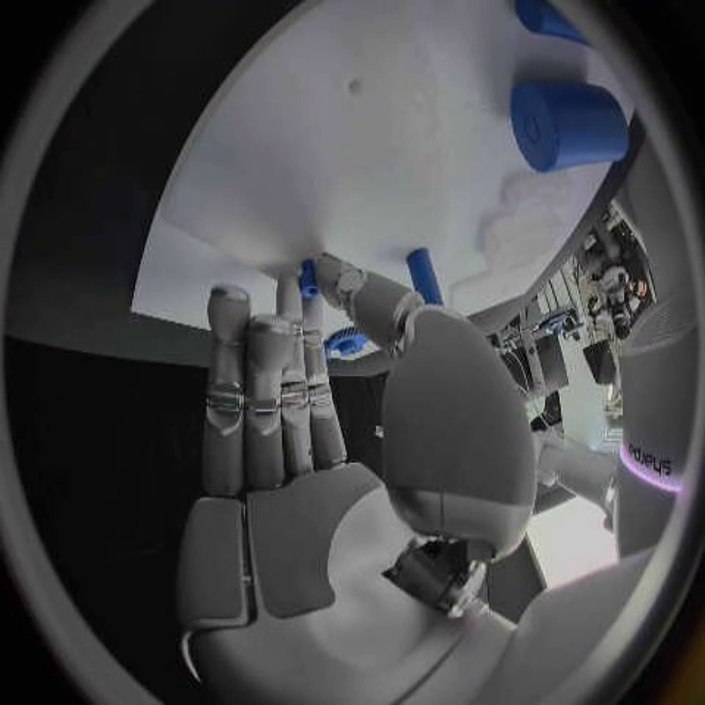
The camera depth at the point at (291, 188) is 2.9 inches.
The camera depth at the point at (331, 209) is 3.5 inches.
The camera depth at the point at (331, 260) is 4.0 inches.
The camera depth at the point at (422, 157) is 2.8 inches.
The camera depth at the point at (281, 150) is 2.2 inches.
The camera depth at the point at (439, 237) is 4.9 inches.
